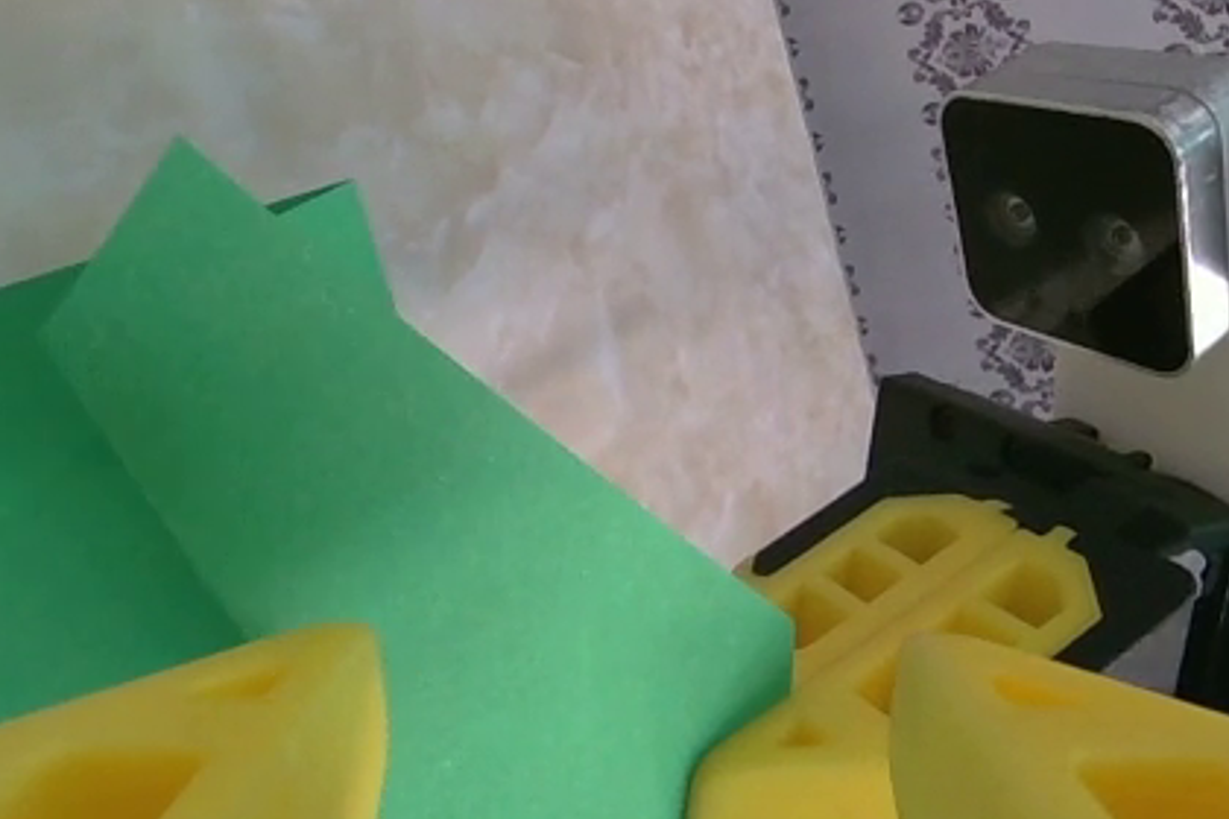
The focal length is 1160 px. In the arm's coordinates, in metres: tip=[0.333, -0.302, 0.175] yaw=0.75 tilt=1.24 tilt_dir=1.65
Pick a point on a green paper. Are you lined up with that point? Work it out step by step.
Green paper: pixel (329, 466)
Going straight down, the gripper lands at: (405, 687)
Error right in the image ~ -0.012 m
Error up in the image ~ 0.018 m
Image right, in the arm's axes = (cos(yaw), sin(yaw)) = (cos(0.75), sin(0.75)) = (0.732, 0.682)
Image up, in the arm's axes = (-sin(yaw), cos(yaw)) = (-0.682, 0.732)
Move = error right * image right + error up * image up = -0.012 * (0.732, 0.682) + 0.018 * (-0.682, 0.732) = (-0.021, 0.005) m
Target = tip + move = (0.333, -0.302) + (-0.021, 0.005) = (0.312, -0.297) m
Distance to move = sqrt((-0.021)**2 + 0.005**2) = 0.022 m
Lined up (within 0.02 m)? 0.022 >= 0.02, so no
